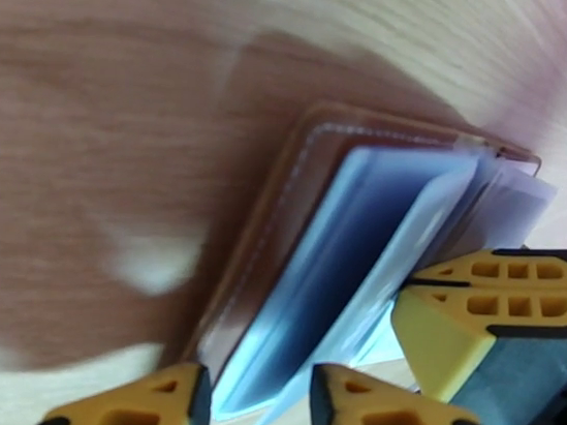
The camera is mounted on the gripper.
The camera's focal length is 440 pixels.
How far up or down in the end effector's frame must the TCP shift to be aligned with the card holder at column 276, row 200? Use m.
up: 0.040
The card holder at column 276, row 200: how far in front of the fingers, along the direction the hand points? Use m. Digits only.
0.014
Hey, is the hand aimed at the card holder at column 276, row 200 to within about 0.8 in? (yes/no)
No.
